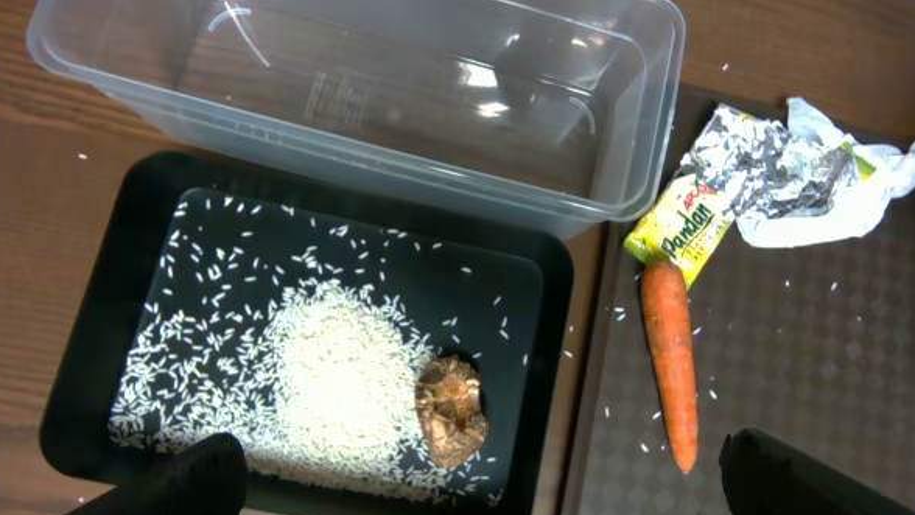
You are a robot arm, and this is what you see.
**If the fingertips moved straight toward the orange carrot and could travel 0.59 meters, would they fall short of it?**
No

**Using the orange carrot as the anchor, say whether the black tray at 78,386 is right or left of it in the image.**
Left

